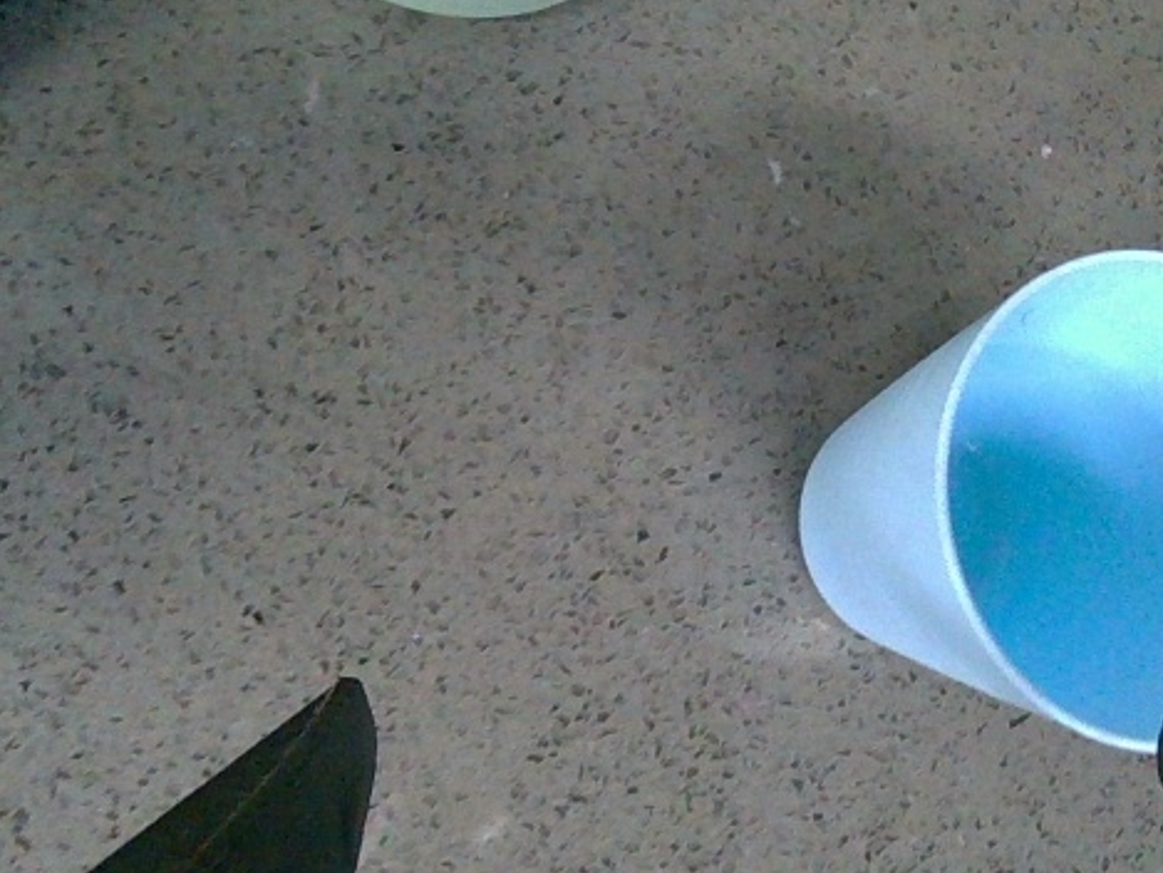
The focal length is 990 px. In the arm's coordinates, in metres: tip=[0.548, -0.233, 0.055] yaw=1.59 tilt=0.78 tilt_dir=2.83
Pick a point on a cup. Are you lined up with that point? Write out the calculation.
Cup: pixel (1099, 512)
Where the gripper would land if lowered straight down: (542, 715)
Error right in the picture ≈ 0.105 m
Error up in the picture ≈ 0.042 m
Picture right, in the arm's axes = (cos(yaw), sin(yaw)) = (cos(1.59), sin(1.59)) = (-0.019, 1.000)
Picture up, in the arm's axes = (-sin(yaw), cos(yaw)) = (-1.000, -0.019)
Move = error right * picture right + error up * picture up = 0.105 * (-0.019, 1.000) + 0.042 * (-1.000, -0.019) = (-0.044, 0.104) m
Target = tip + move = (0.548, -0.233) + (-0.044, 0.104) = (0.504, -0.129) m
Length of the move = sqrt((-0.044)^2 + 0.104^2) = 0.113 m
Lined up (within 0.02 m)? 0.113 >= 0.02, so no
